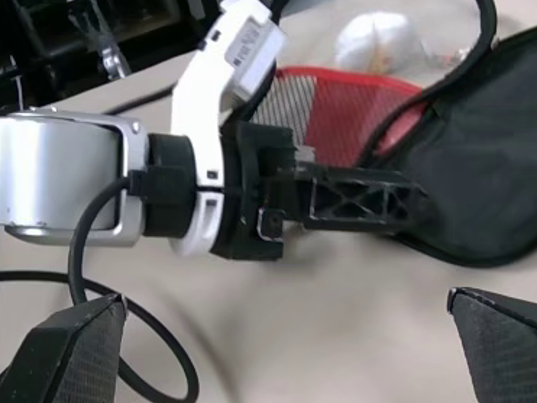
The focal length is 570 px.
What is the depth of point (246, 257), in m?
0.272
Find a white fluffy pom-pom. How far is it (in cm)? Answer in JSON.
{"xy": [375, 42], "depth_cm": 40.4}
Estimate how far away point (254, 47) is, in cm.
26.6
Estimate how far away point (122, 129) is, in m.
0.240
